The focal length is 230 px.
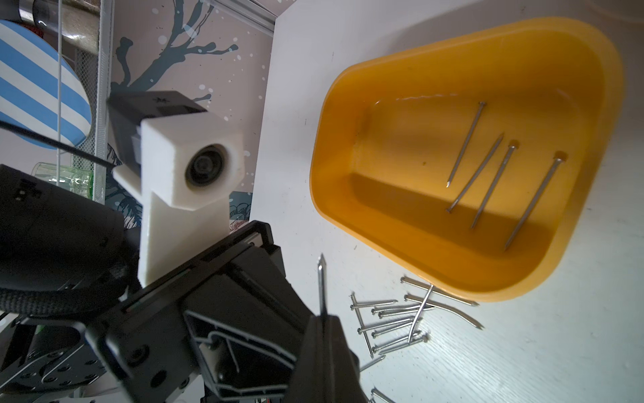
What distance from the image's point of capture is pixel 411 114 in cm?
25.6

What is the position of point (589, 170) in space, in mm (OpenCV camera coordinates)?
(131, -13, 111)

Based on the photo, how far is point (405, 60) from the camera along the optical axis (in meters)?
0.199

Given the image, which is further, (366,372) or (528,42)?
(366,372)

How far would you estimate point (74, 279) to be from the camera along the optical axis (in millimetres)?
123

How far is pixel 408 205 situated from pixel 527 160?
10.7 cm

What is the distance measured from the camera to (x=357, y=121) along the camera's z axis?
1.014 feet

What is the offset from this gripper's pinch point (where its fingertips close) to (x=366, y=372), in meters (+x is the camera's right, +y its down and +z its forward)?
(0.056, 0.158, 0.197)

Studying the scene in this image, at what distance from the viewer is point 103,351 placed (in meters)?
0.081

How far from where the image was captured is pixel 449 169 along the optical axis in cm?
22.1

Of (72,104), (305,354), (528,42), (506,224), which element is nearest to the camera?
(305,354)

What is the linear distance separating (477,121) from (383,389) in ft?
0.963

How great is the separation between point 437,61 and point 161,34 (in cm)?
61.5

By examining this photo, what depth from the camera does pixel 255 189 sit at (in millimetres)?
634

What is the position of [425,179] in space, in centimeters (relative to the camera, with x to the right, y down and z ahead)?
(11.0, -2.0, 24.1)

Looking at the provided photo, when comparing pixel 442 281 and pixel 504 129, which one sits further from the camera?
pixel 504 129

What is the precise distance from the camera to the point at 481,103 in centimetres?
20.0

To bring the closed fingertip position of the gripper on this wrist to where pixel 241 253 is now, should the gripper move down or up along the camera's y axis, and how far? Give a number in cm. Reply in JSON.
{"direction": "up", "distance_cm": 2.5}

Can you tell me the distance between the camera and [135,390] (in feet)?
0.295

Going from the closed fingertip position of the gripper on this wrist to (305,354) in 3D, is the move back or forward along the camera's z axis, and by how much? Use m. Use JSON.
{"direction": "back", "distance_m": 0.023}

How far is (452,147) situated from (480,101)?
42 millimetres

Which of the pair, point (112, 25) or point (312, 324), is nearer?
point (312, 324)

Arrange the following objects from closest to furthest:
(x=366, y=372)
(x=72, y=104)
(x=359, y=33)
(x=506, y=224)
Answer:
1. (x=506, y=224)
2. (x=366, y=372)
3. (x=359, y=33)
4. (x=72, y=104)

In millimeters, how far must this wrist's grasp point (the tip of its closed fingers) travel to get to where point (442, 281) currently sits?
108

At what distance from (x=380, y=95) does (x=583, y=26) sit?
180 millimetres

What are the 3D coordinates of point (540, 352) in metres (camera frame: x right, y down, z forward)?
(0.161, 0.106, 0.167)

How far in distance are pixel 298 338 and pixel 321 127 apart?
0.242 metres
